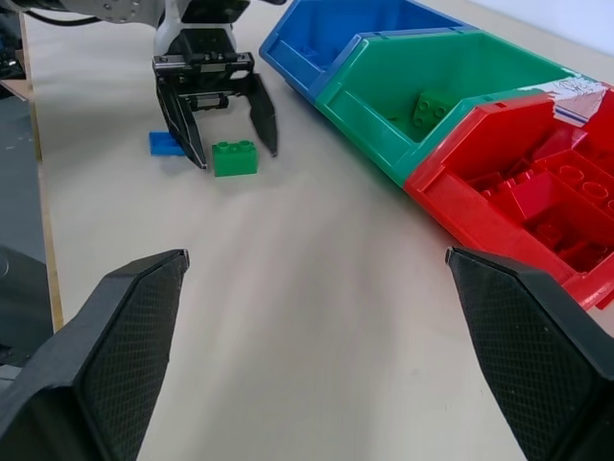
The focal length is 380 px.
How far does the red bin at (537,192) lie from the point of view of this shot? Report lengths in centimeters.
Answer:
21.7
How far does the spot at (162,284) lie from the point of view of this shot? Report lengths in centimeters.
Answer:
8.5
How far does the spot at (57,109) lie from the point of view of this shot? Report lengths in centimeters.
Answer:
33.5
